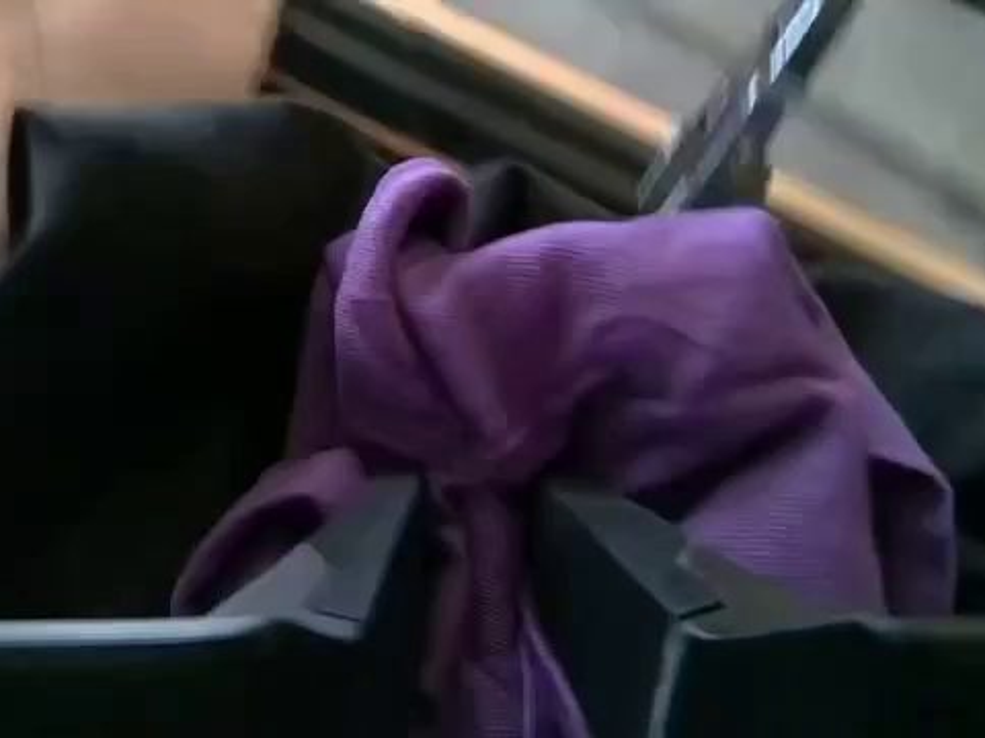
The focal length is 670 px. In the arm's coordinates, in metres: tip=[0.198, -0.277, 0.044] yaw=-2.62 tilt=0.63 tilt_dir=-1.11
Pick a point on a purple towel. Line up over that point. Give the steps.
Purple towel: at (614, 351)
Going straight down, the gripper lands at: (483, 484)
Offset right in the image ≈ 0.015 m
Offset up in the image ≈ 0.017 m
Image right, in the arm's axes = (cos(yaw), sin(yaw)) = (cos(-2.62), sin(-2.62)) = (-0.867, -0.498)
Image up, in the arm's axes = (-sin(yaw), cos(yaw)) = (0.498, -0.867)
Move = offset right · image right + offset up · image up = 0.015 · (-0.867, -0.498) + 0.017 · (0.498, -0.867) = (-0.005, -0.022) m
Target = tip + move = (0.198, -0.277) + (-0.005, -0.022) = (0.193, -0.299) m
Distance to move = √((-0.005)² + (-0.022)²) = 0.023 m
Lined up before the move (within 0.02 m)? 0.023 ≥ 0.02, so no
